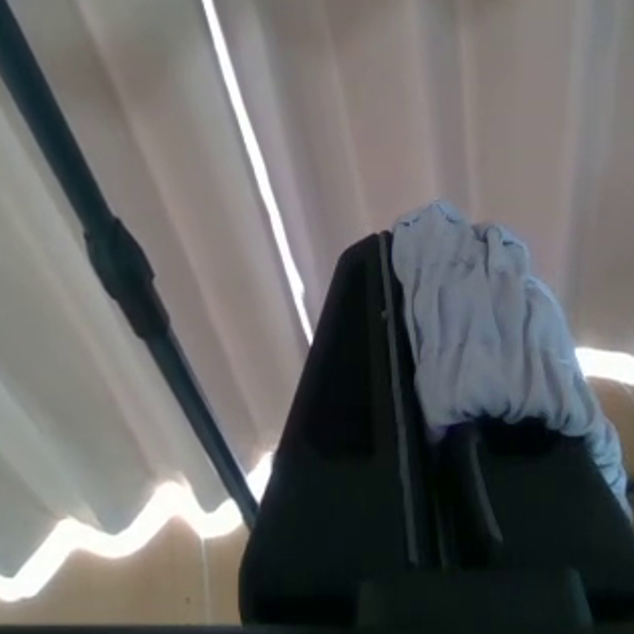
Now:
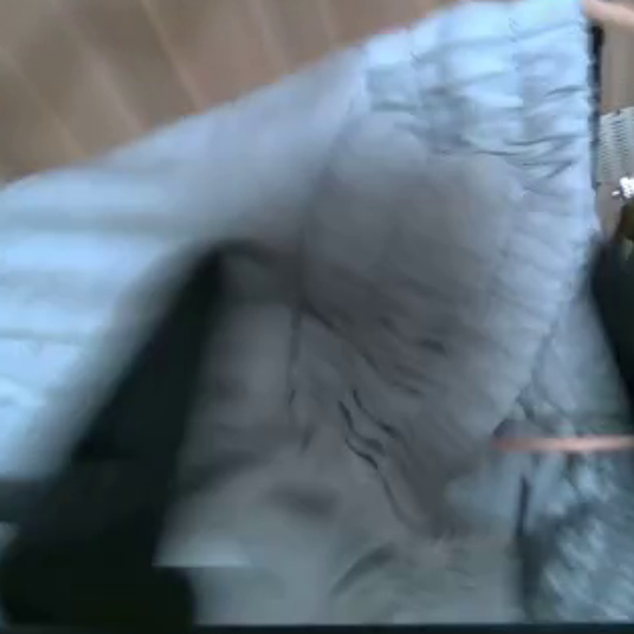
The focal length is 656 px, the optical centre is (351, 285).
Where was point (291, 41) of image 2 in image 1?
[595, 20]
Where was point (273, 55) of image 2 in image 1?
[570, 31]
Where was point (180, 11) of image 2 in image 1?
out of view
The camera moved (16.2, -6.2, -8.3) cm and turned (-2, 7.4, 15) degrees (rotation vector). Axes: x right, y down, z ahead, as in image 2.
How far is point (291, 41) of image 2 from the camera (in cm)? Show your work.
Same point in image 1: (595, 20)
Lens distortion: small
Without the rotation = (595, 20) rotated by (2, -7.4, -15) degrees = (429, -41)
Parallax in x = 429 - 291 = 138 px
Pixels from centre = 429 - 351 = 78 px
Depth = (focal length * move right - pixels from centre * move ahead) / parallax = (656 * 16.2 - 78 * (-8.3)) / 138 = (10627.2 - (-647.4)) / 138 = 11274.6 / 138 = 81.7 cm
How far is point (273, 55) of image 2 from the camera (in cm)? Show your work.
Same point in image 1: (570, 31)
Lens distortion: small
Without the rotation = (570, 31) rotated by (2, -7.4, -15) degrees = (409, -25)
Parallax in x = 409 - 273 = 136 px
Pixels from centre = 409 - 351 = 58 px
Depth = (focal length * move right - pixels from centre * move ahead) / parallax = (656 * 16.2 - 58 * (-8.3)) / 136 = (10627.2 - (-481.4)) / 136 = 11108.6 / 136 = 81.7 cm
